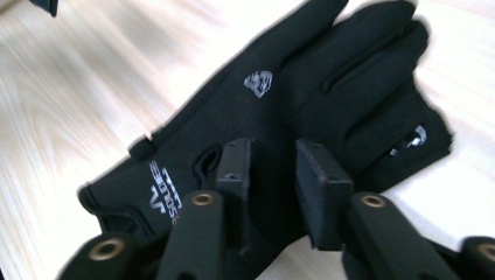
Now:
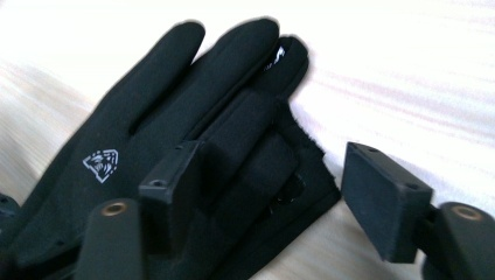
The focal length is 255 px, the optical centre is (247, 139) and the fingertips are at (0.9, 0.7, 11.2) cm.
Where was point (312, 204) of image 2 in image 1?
[433, 151]
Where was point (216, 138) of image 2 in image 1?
[355, 84]
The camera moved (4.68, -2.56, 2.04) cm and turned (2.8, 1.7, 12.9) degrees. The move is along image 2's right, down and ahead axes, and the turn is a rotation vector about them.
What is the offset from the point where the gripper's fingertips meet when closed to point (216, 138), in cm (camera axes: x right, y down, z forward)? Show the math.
In image 1: (355, 84)
Lens distortion: small
Without the rotation = (355, 84) rotated by (-2.8, -1.7, -12.9) degrees = (332, 76)
Disparity in x = 332 - 216 = 116 px
Pixels from centre = 332 - 247 = 85 px
Depth = (focal length * move right - pixels from centre * move ahead) / disparity = (255 * 4.68 - 85 * 2.04) / 116 = (1193.4 - 173.4) / 116 = 1020 / 116 = 8.8 cm
Right of the camera = (x - centre x) * depth / focal length = (216 - 247) * 8.8 / 255 = -1.1 cm
Down from the camera = (y - centre y) * depth / focal length = (138 - 139) * 8.8 / 255 = 0.0 cm
From the fingertips = (right, down, depth) - fingertips = (-1.1, 0.0, 8.8) - (0.9, 0.7, 11.2) = (-2.0, -0.7, -2.4) cm
Would the fingertips close on that exact spot? maybe
